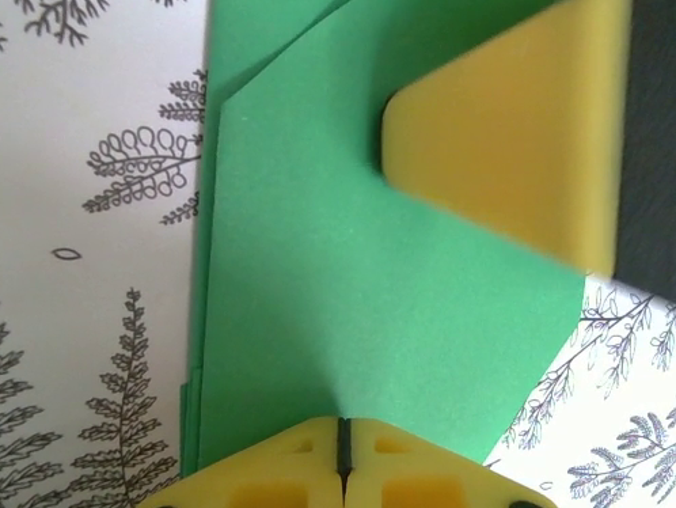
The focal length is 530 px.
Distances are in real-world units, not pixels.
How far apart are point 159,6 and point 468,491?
76mm

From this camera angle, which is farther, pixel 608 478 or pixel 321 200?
pixel 608 478

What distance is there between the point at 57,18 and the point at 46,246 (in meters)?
0.03

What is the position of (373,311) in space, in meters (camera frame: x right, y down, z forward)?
(0.006, 0.010, 0.095)

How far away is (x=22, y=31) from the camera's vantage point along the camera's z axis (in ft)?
0.21

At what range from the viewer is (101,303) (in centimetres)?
7.2

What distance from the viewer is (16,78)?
6.4cm

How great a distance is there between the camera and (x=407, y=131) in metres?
0.08

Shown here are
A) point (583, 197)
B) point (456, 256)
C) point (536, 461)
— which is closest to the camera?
point (583, 197)

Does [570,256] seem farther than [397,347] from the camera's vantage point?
No

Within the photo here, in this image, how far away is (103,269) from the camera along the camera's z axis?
7.2 centimetres

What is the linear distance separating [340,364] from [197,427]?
2.6cm

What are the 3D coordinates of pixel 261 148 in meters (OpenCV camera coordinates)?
(-0.012, -0.016, 0.080)

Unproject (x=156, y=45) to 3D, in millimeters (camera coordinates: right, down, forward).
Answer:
(-25, -28, 72)

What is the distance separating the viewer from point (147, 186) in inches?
2.89

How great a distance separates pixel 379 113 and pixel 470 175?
25 mm

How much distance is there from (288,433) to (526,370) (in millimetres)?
64

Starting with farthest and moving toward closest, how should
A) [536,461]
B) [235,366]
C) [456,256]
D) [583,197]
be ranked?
1. [536,461]
2. [456,256]
3. [235,366]
4. [583,197]

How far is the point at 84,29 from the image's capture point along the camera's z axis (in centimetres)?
6.7

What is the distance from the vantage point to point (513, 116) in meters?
0.07

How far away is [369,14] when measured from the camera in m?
0.09

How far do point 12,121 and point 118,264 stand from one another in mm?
22
